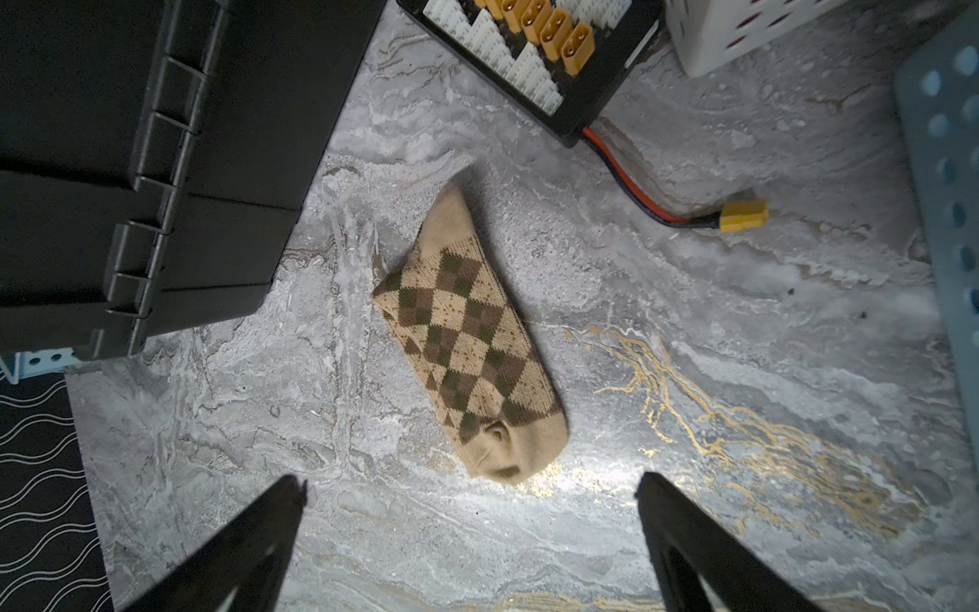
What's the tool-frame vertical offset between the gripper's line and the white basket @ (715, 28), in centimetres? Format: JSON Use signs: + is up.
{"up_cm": 11.5}
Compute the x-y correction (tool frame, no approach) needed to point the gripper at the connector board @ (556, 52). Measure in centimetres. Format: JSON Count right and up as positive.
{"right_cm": 4.0, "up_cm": 11.6}
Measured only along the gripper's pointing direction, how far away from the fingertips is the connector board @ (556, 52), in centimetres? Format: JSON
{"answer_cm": 15.2}
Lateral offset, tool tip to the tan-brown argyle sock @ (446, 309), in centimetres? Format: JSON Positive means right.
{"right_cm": -2.1}
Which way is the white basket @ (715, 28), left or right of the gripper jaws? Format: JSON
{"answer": "right"}
